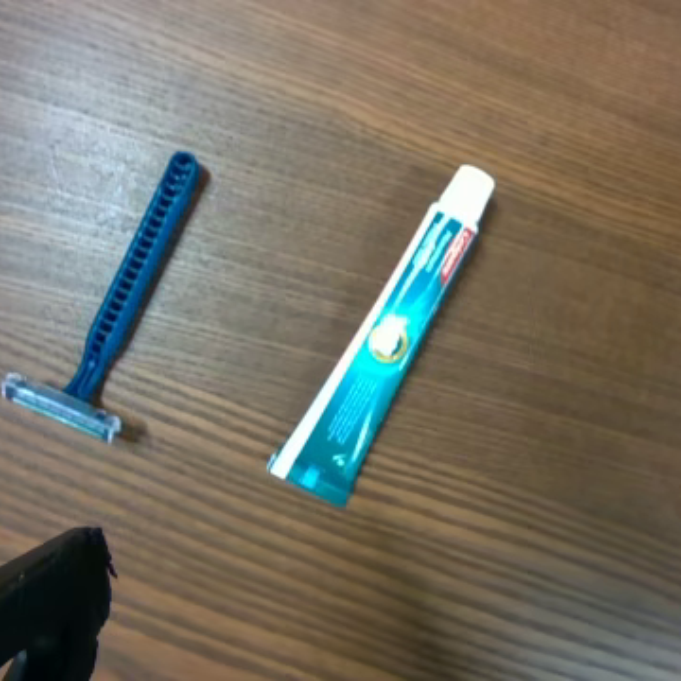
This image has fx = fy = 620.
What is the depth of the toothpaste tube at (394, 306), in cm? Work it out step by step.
Real size ~ 14.2 cm
Endpoints: (305, 486), (465, 166)
Size in the image = sqrt((465 - 305)**2 + (486 - 166)**2) = 358 px
Depth = focal length * real size / size in the image = 620 * 14.2 / 358 = 24.6 cm
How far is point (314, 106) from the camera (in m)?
0.252
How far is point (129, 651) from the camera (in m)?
0.242
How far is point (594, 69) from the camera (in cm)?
26.7
